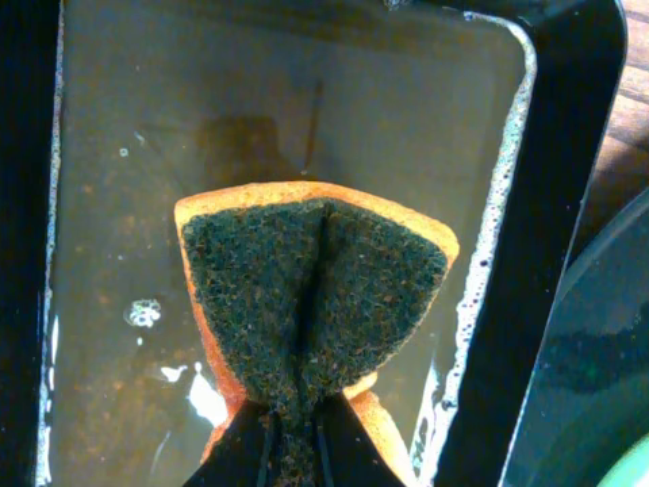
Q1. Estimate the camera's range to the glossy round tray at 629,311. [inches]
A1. 8.3

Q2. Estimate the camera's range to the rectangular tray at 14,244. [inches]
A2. 5.3

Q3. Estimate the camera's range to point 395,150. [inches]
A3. 6.8

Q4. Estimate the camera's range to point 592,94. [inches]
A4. 6.0

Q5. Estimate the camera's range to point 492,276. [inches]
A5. 7.5

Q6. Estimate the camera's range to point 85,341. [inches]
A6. 6.5

